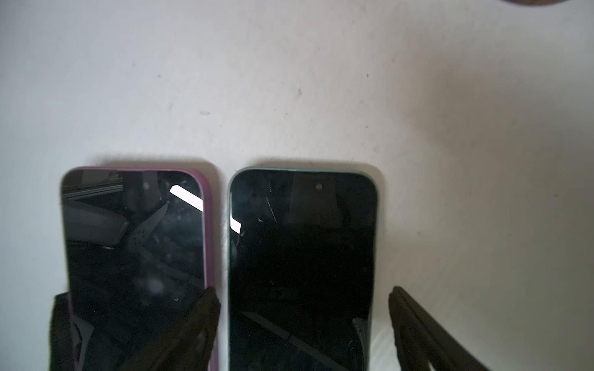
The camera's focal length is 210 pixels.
Which way, left or right in the camera's view, would the green phone located at (302, 256) move if kicked on the side turned away from the pink phone located at (135, 256)? Answer in JSON. Answer: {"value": "left"}
Suppose the pink phone located at (135, 256) and the green phone located at (302, 256) switched positions. On which side of the green phone located at (302, 256) would the pink phone located at (135, 256) then be, left or right? Answer in JSON. Answer: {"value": "right"}
